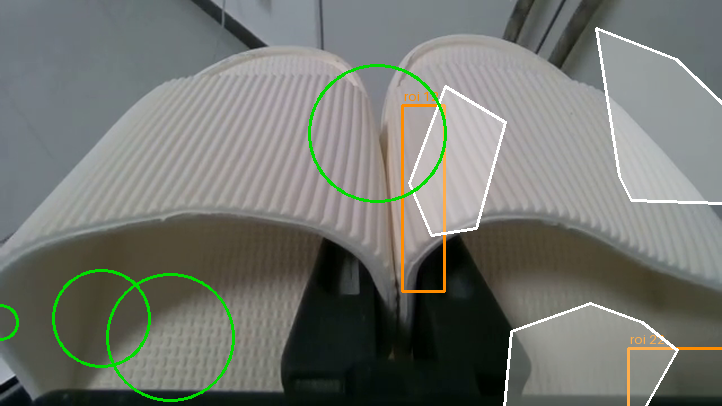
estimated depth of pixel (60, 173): 104.4 centimeters
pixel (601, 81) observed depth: 48.1 centimeters
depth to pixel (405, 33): 64.8 centimeters
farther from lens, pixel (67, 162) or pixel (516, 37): pixel (67, 162)
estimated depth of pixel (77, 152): 107.4 centimeters
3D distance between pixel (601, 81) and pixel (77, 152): 128.5 centimeters
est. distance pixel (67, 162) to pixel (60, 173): 3.4 centimeters
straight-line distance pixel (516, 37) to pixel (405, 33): 19.8 centimeters
